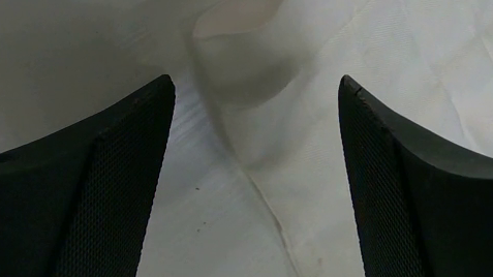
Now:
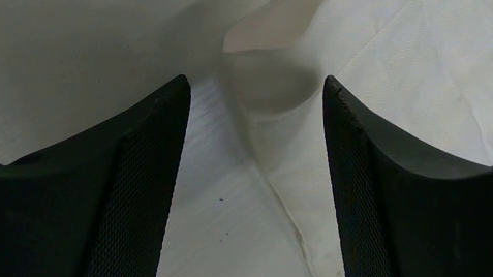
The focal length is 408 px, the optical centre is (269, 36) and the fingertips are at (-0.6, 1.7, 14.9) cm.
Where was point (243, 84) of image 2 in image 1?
[213, 69]
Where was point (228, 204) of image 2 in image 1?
[205, 193]
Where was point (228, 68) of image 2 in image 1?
[199, 53]
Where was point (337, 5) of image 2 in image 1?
out of view
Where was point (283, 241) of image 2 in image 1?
[262, 230]
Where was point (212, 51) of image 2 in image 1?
[181, 36]
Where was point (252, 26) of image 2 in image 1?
[223, 12]
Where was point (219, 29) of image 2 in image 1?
[189, 15]
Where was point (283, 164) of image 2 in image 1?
[259, 151]
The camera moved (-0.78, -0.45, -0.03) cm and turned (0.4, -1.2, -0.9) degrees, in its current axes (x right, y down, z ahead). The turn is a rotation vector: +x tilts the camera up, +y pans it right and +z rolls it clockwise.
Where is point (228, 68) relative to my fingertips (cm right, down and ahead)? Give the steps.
Match in image 1: (199, 53)
Lens distortion: small
Corrected for the turn = (199, 53) rotated by (-0.4, 1.2, 0.9) degrees = (207, 55)
Shift in x = 207 - 228 = -21 px
Pixels from centre = 207 - 269 = -62 px
Depth = (focal length × move right - pixels from centre × move ahead) / shift = (408 × (-0.78) - (-62) × (-0.03)) / (-21) = (-318.24 - 1.86) / (-21) = -320.1 / (-21) = 15.2 cm
Right of the camera = (x - centre x) × depth / focal length = (228 - 269) × 15.2 / 408 = -1.5 cm
Down from the camera = (y - centre y) × depth / focal length = (68 - 36) × 15.2 / 408 = 1.2 cm
Offset = (right, down, depth) - fingertips = (-1.5, 1.2, 15.2) - (-0.6, 1.7, 14.9) = (-0.9, -0.5, 0.3) cm
Would the fingertips close on that exact spot? maybe
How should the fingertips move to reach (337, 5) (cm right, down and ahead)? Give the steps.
Match in image 1: out of view, so can't triangulate
Estimated depth ≈ 18.0 cm
Right of the camera = (x - centre x) × depth / focal length = (337 - 269) × 18.0 / 408 = 3.0 cm
Down from the camera = (y - centre y) × depth / focal length = (5 - 36) × 18.0 / 408 = -1.4 cm
Offset = (right, down, depth) - fingertips = (3.0, -1.4, 18.0) - (-0.6, 1.7, 14.9) = (3.6, -3.1, 3.1) cm
Would the fingertips close on that exact spot? no
